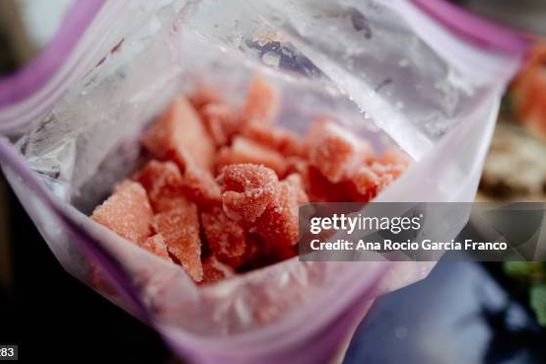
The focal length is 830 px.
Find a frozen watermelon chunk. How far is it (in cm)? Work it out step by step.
Pixel: (181, 237)
Edge pixels: (171, 209), (199, 281)
Apparent span = sqrt((199 - 171)**2 + (281 - 209)**2) = 77 px
Physical span ~ 3.2 cm
Distance = focal length * physical span / apparent span = 830 * 3.2 / 77 = 34.5 cm
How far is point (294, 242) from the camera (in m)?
0.340
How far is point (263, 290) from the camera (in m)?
0.296
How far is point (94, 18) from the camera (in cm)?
35.6
